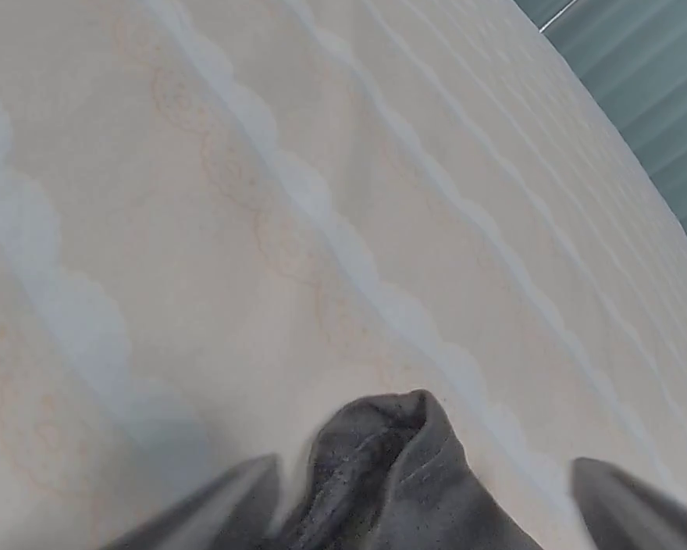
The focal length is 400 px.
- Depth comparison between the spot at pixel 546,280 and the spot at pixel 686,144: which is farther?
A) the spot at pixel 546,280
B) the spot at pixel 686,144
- B
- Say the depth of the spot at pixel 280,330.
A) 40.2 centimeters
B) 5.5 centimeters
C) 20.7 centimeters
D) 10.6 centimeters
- D
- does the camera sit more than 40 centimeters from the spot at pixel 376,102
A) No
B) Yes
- A
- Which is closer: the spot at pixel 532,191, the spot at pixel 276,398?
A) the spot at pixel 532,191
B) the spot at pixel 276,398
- B
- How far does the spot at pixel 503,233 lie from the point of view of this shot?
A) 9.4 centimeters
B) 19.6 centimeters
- B
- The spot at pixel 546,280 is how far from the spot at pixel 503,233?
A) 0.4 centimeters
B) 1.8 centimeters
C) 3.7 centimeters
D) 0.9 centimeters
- C
